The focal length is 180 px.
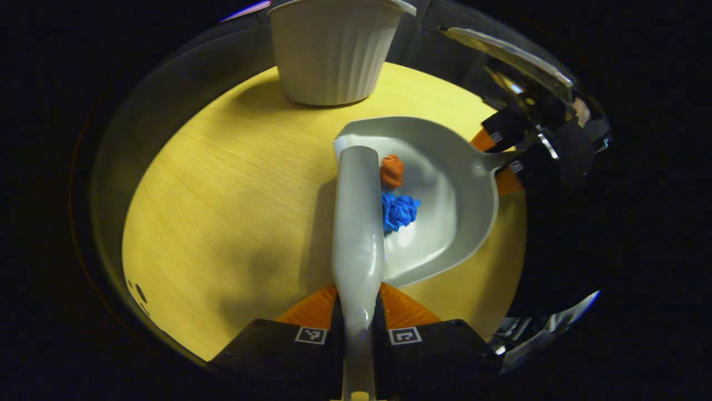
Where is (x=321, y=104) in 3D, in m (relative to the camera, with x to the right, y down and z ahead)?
(-0.058, -0.193, 0.260)

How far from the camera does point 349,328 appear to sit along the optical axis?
0.08m

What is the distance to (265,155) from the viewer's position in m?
0.22

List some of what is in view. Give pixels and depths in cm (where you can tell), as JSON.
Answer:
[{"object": "small broom", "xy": [358, 218], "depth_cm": 12.1}, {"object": "bin", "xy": [332, 53]}, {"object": "dustpan", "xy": [445, 167]}]

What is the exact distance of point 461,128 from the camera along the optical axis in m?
0.27

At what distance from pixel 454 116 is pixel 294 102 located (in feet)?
1.05

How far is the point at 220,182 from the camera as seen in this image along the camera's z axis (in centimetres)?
19.7

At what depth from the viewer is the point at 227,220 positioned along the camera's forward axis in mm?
178

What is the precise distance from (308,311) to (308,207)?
0.425 feet

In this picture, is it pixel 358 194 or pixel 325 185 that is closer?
pixel 358 194

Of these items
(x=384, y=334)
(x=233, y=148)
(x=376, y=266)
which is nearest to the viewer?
(x=384, y=334)

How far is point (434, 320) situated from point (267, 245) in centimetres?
17.4

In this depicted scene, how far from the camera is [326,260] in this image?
0.571ft

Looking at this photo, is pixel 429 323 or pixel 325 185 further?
pixel 325 185

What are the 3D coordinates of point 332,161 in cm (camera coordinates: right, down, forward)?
(-3.0, -6.2, 22.0)

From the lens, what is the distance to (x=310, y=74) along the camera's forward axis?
0.18 m

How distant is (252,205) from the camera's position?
18.9cm

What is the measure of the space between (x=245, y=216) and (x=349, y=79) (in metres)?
0.27
